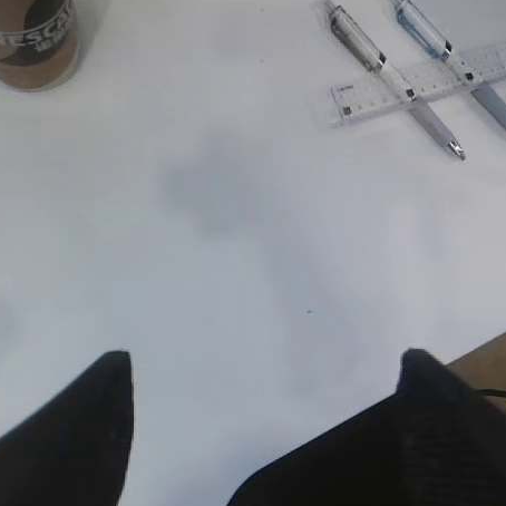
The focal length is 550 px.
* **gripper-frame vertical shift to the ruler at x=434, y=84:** up: 3.9 centimeters
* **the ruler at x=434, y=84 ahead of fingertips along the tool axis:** 30.8 centimeters
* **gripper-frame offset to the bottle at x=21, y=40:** left: 12.1 centimeters, up: 6.9 centimeters, forward: 19.6 centimeters
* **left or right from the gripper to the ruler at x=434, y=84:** right
